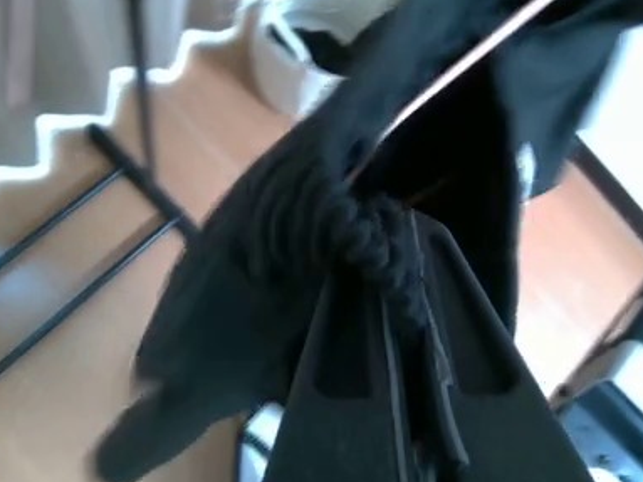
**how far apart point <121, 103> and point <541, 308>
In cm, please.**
That's roughly 121.3 centimetres.

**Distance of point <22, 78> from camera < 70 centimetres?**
No

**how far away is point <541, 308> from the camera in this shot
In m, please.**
Depth: 1.484 metres.

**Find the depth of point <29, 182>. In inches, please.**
49.1 inches or so.

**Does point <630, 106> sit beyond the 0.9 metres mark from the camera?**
Yes

